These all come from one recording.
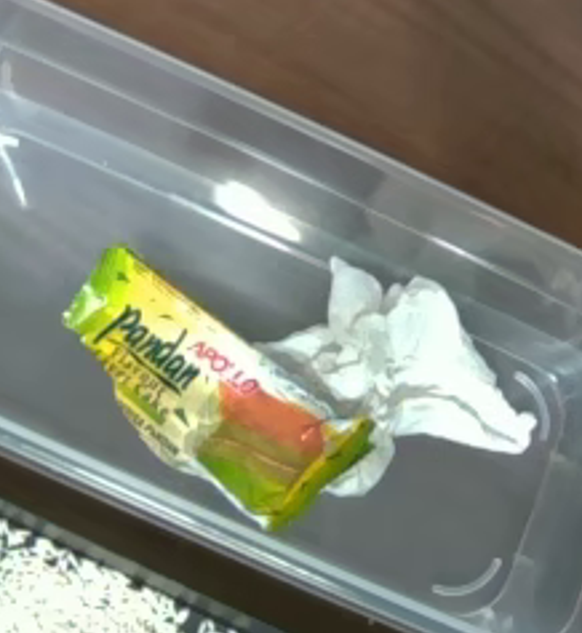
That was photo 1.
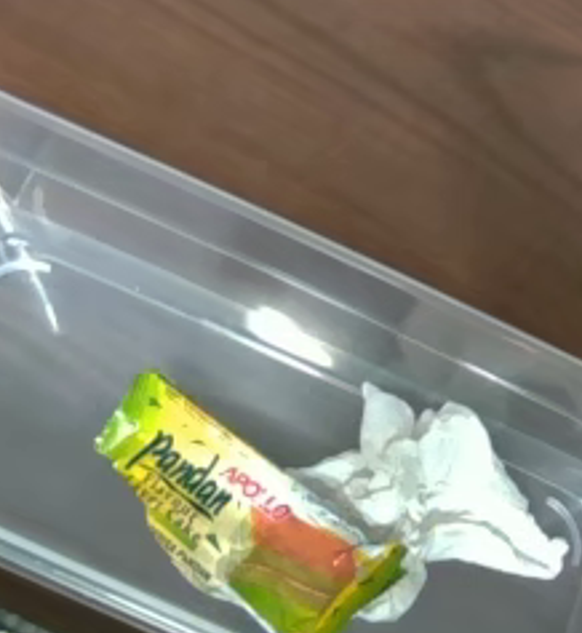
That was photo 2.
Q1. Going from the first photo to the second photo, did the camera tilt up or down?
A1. up

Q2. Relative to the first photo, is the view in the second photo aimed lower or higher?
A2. higher

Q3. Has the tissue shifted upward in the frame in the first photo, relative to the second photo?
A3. yes

